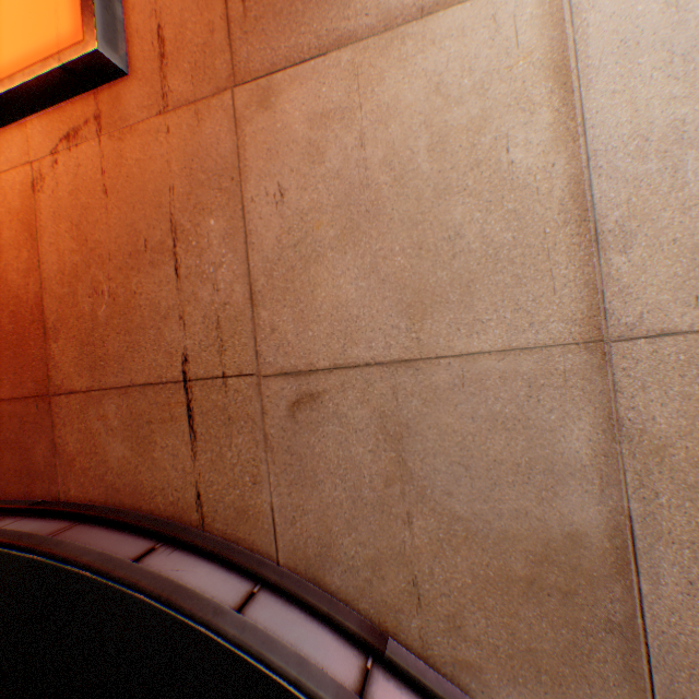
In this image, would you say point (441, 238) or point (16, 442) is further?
point (16, 442)

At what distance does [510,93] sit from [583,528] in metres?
1.78

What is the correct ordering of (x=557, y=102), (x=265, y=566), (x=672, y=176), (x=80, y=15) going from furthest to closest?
(x=80, y=15)
(x=265, y=566)
(x=557, y=102)
(x=672, y=176)

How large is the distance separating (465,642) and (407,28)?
2697 mm

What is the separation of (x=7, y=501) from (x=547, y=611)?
2.93m

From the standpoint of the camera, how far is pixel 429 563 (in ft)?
5.07

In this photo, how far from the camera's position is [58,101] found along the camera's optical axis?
2104mm

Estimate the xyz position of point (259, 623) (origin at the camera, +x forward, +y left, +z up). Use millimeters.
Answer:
(1393, 359, -1090)

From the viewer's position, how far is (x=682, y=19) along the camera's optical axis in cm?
127

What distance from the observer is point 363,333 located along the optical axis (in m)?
1.62

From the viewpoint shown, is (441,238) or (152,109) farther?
(152,109)

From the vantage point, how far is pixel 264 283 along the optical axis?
1765 mm

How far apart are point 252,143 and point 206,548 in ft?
6.55

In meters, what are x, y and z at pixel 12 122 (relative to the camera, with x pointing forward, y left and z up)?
(2.24, 2.16, 1.45)

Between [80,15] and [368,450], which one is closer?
[368,450]

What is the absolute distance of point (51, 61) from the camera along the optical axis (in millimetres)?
1905

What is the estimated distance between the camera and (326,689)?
3.86 ft

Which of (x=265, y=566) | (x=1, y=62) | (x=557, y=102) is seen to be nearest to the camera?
(x=557, y=102)

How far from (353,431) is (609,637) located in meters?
1.26

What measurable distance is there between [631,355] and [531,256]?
1.74ft

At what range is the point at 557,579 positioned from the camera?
4.60 feet

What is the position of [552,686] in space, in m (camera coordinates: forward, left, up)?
(1.41, -0.82, -1.36)

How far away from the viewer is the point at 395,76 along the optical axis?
61.8 inches
